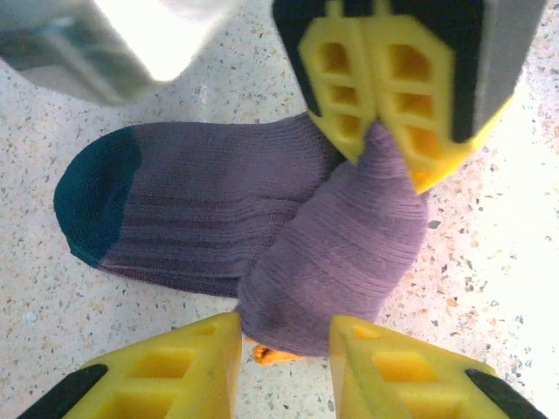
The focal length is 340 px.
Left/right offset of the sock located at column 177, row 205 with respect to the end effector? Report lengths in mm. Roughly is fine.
52 mm to the left
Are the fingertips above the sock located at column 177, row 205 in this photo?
no
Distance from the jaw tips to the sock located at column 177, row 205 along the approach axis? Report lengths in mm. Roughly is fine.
80 mm
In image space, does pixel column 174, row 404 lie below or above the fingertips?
below
